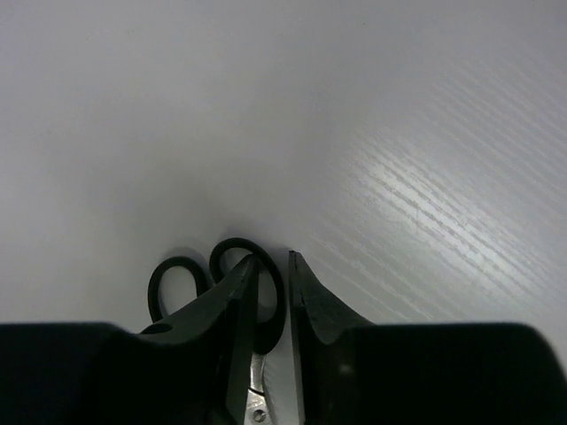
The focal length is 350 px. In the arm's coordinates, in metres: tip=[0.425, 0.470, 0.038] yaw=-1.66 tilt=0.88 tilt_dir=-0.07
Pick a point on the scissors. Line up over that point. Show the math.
Scissors: at (268, 331)
Going straight down, the gripper lands at: (273, 258)
Offset right in the picture ≈ -0.003 m
Offset up in the picture ≈ -0.032 m
Picture right, in the arm's axes = (cos(yaw), sin(yaw)) = (cos(-1.66), sin(-1.66)) = (-0.089, -0.996)
Picture up, in the arm's axes = (-sin(yaw), cos(yaw)) = (0.996, -0.089)
Move = offset right · picture right + offset up · picture up = -0.003 · (-0.089, -0.996) + (-0.032) · (0.996, -0.089) = (-0.032, 0.006) m
Goal = tip + move = (0.425, 0.470) + (-0.032, 0.006) = (0.393, 0.476) m
Distance to move = √((-0.032)² + 0.006²) = 0.033 m
Lined up to begin with (within 0.02 m)? 0.033 ≥ 0.02, so no
